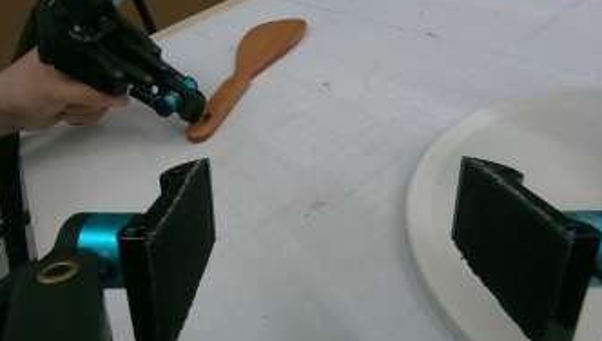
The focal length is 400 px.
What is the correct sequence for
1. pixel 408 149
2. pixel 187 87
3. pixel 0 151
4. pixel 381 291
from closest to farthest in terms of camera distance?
pixel 381 291 < pixel 408 149 < pixel 187 87 < pixel 0 151

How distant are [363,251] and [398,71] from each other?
0.625 feet

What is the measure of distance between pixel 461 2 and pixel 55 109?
16.06 inches

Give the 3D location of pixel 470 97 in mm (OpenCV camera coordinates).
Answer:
(125, -54, 291)

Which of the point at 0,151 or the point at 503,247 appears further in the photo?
the point at 0,151

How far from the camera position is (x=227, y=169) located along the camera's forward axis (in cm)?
29.1

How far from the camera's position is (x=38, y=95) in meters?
0.31

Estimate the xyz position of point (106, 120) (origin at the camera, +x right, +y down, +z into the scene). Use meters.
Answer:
(-0.198, -0.051, 0.396)

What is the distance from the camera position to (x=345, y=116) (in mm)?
309

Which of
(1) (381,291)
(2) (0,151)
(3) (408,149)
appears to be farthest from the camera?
(2) (0,151)

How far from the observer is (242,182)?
27.6cm

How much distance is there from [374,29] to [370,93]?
0.410 feet

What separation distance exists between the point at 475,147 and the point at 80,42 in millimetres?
288

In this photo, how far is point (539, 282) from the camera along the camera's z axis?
0.07m

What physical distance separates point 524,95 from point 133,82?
0.28m

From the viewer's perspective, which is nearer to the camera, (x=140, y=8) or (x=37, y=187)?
(x=37, y=187)

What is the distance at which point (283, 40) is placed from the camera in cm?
43.1

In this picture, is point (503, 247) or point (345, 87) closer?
point (503, 247)

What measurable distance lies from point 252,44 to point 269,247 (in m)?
0.28

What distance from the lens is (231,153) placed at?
0.30 metres

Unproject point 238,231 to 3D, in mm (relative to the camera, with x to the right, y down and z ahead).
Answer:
(-39, 37, 243)

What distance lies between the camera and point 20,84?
31.2cm

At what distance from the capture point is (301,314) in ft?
0.63
